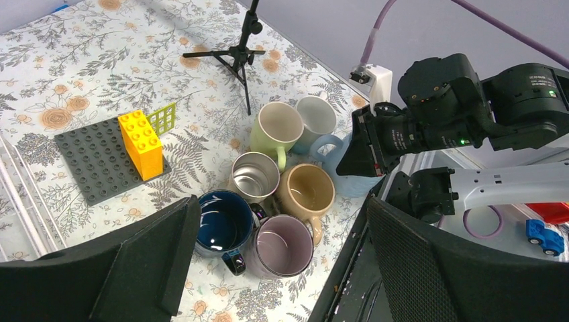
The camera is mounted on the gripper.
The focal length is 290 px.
Suppose the gripper picks items starting from the bottom of the frame and working up. Which of the glossy navy mug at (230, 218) or the yellow block at (143, 144) does it pick second?
(1) the yellow block
(2) the glossy navy mug
Answer: (1)
Imagine a barrier running down the left edge of the frame. Which would be nearer to it sideways, the yellow block at (143, 144) or the glossy navy mug?
(1) the glossy navy mug
(2) the yellow block
Answer: (2)
Ranking the objects by how close they appear to the image's bottom edge, closest first, does the yellow block at (143, 144) rank above the glossy navy mug?
(1) no
(2) yes
Answer: (1)
If a scanner read the photo column by column starting from the left, which would it reach first: the yellow block at (143, 144) or the glossy navy mug?
(1) the yellow block
(2) the glossy navy mug
Answer: (1)
